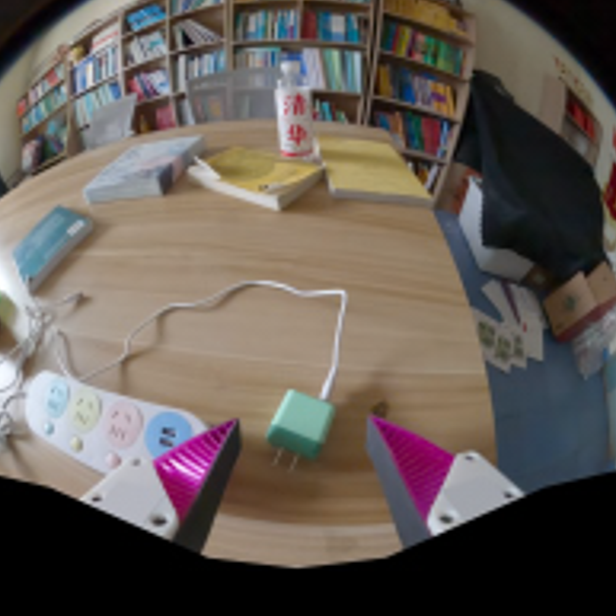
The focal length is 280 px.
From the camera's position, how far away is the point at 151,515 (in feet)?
0.188

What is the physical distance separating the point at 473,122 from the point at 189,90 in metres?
1.596

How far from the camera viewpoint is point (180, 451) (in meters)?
0.105

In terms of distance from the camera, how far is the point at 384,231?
1.233 ft

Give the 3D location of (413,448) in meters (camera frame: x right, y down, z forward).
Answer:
(0.049, 0.063, 0.109)

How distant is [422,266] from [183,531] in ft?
1.177

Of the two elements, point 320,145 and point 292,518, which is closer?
point 292,518

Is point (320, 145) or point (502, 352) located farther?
point (502, 352)

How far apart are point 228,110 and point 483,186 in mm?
1367

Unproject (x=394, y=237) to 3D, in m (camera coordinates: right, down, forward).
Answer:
(0.121, -0.098, 0.369)

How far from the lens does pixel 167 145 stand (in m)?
0.477

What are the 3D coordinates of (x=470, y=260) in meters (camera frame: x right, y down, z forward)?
(1.001, -0.299, 1.488)

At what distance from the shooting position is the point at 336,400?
0.754ft

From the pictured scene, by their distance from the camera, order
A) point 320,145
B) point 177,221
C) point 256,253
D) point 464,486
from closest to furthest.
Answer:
point 464,486
point 256,253
point 177,221
point 320,145

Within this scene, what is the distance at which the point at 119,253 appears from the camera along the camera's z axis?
32.7 centimetres

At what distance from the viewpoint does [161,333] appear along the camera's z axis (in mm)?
257

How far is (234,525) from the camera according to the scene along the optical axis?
6.24 inches

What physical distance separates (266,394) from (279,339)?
55mm

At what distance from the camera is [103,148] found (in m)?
0.678

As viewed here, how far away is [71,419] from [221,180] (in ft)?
1.289

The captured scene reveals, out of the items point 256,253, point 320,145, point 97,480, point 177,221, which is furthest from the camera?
point 320,145

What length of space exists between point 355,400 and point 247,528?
143 mm

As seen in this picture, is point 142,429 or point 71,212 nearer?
point 142,429
